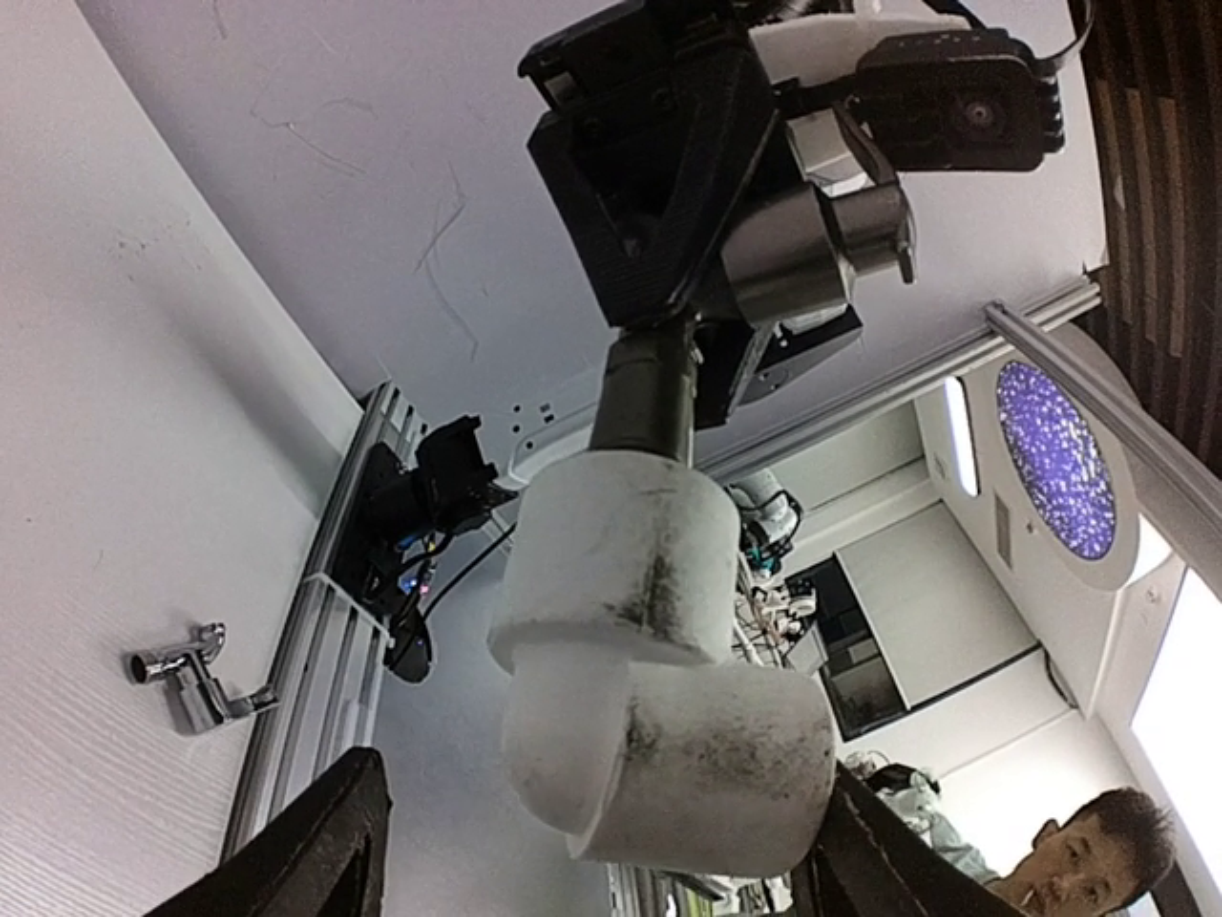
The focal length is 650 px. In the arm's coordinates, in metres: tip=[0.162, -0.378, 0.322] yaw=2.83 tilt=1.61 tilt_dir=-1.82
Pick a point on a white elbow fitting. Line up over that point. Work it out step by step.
White elbow fitting: pixel (650, 667)
Where the gripper would land: (596, 776)
Error right in the picture ≈ -0.019 m (measured parallel to the ground, though from here the point appears right of the landing spot)
Error up in the picture ≈ -0.003 m
Picture right, in the arm's axes = (cos(yaw), sin(yaw)) = (cos(2.83), sin(2.83)) = (-0.952, 0.307)
Picture up, in the arm's axes = (-sin(yaw), cos(yaw)) = (-0.307, -0.952)
Move = error right × picture right + error up × picture up = -0.019 × (-0.952, 0.307) + (-0.003) × (-0.307, -0.952) = (0.019, -0.003) m
New position = tip + move = (0.162, -0.378) + (0.019, -0.003) = (0.181, -0.381) m
Length of the move = √(0.019² + (-0.003)²) = 0.019 m
Lined up before moving (within 0.02 m)? 0.019 < 0.02, so yes
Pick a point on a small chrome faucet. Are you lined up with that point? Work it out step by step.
Small chrome faucet: pixel (189, 679)
Where the gripper would land: (596, 776)
Error right in the picture ≈ 0.025 m (measured parallel to the ground, though from here the point appears left of the landing spot)
Error up in the picture ≈ 0.181 m
Picture right, in the arm's axes = (cos(yaw), sin(yaw)) = (cos(2.83), sin(2.83)) = (-0.952, 0.307)
Picture up, in the arm's axes = (-sin(yaw), cos(yaw)) = (-0.307, -0.952)
Move = error right × picture right + error up × picture up = 0.025 × (-0.952, 0.307) + 0.181 × (-0.307, -0.952) = (-0.079, -0.165) m
New position = tip + move = (0.162, -0.378) + (-0.079, -0.165) = (0.083, -0.543) m
Length of the move = √((-0.079)² + (-0.165)²) = 0.183 m
Lined up (within 0.02 m)? 0.183 ≥ 0.02, so no
